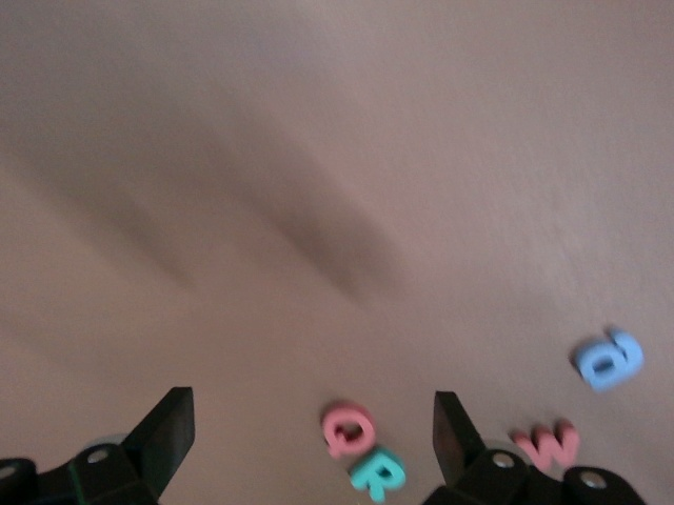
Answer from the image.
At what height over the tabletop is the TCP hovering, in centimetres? 8.1
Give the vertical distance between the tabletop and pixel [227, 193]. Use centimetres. 0.0
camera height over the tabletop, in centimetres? 21.6
